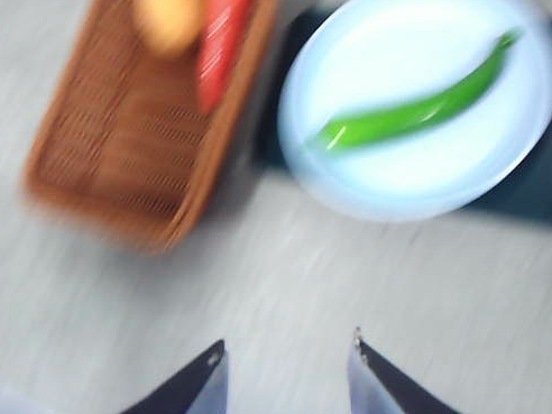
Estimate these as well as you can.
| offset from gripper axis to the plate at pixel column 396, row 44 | Right by 9cm; up by 8cm. |
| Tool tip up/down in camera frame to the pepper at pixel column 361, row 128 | Up. |
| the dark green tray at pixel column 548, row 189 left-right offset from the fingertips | Right by 18cm. |
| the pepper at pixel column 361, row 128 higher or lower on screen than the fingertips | Higher. |
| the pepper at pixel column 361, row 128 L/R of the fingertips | Right. |
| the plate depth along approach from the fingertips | 35cm. |
